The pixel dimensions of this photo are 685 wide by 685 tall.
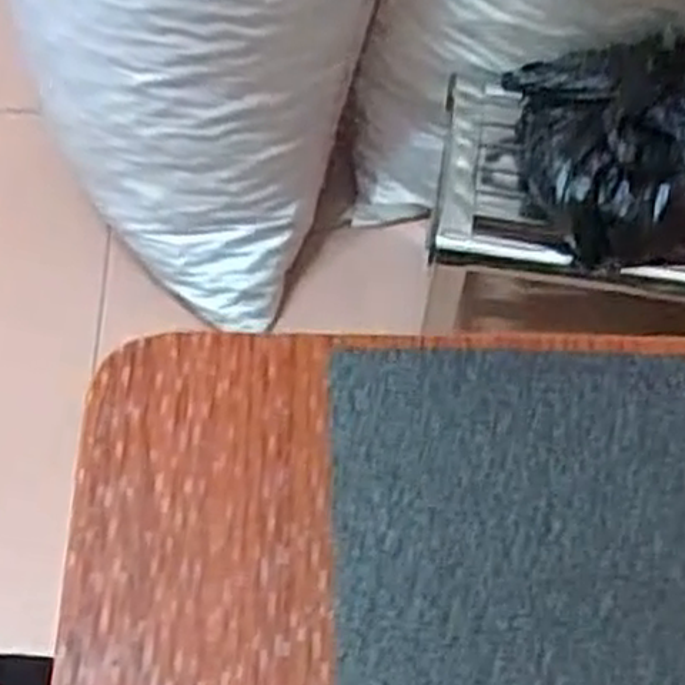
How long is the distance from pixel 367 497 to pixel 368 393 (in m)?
0.036

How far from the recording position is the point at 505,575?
29.5 cm

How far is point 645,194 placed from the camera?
767 mm

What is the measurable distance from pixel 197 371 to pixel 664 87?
57.8cm

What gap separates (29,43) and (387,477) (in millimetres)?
705

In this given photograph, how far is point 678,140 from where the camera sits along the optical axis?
0.788m

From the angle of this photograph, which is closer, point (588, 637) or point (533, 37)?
point (588, 637)

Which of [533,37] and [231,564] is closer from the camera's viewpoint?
[231,564]

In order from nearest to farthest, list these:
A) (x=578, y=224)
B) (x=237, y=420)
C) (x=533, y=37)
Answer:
(x=237, y=420) → (x=578, y=224) → (x=533, y=37)

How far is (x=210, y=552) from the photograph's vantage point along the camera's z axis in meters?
0.308

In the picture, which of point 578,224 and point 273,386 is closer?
point 273,386

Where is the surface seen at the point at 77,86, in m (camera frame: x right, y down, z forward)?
(-0.213, -0.206, 0.884)

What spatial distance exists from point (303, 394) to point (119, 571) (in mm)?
80

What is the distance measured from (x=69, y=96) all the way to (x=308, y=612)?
0.700 m

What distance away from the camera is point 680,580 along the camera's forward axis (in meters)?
0.298

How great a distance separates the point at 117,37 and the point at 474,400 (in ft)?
1.955

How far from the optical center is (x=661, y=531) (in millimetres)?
306

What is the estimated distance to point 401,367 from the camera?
1.099 ft

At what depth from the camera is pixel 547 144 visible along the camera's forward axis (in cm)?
81.0

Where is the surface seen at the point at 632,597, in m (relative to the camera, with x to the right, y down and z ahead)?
(0.081, 0.071, 0.295)

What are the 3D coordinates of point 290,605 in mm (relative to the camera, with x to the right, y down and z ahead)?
(-15, 74, 297)

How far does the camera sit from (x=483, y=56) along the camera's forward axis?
0.933 m

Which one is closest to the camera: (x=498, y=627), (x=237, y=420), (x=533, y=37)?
(x=498, y=627)
